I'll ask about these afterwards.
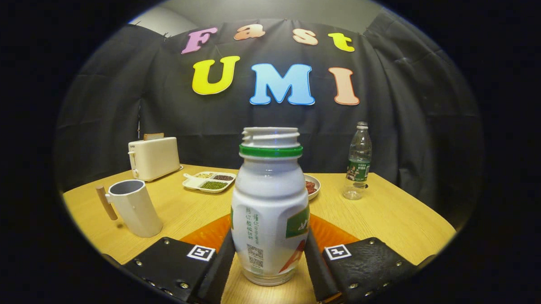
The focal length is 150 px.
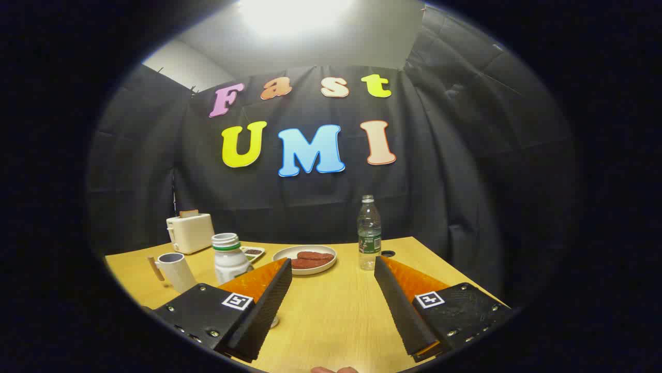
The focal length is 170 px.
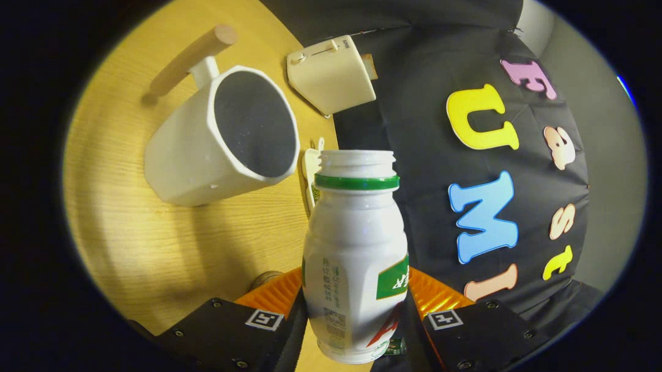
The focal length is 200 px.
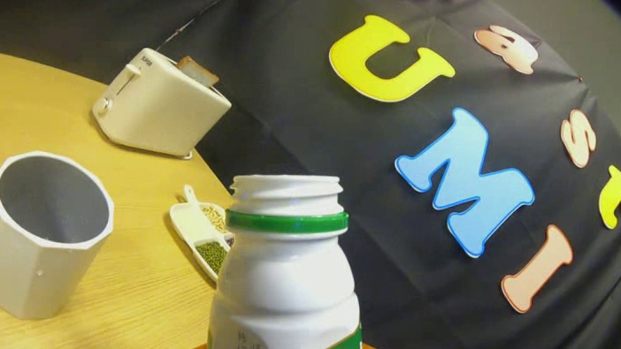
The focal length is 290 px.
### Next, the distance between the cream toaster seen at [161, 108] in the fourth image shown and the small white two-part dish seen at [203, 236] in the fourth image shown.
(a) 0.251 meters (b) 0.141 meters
a

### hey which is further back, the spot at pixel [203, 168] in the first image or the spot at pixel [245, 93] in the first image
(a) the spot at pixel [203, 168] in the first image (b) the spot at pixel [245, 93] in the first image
b

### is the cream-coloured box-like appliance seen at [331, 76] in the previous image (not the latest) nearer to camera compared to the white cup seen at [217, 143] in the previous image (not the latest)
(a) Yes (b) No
b

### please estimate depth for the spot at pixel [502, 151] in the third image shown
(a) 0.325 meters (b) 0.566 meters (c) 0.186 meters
b

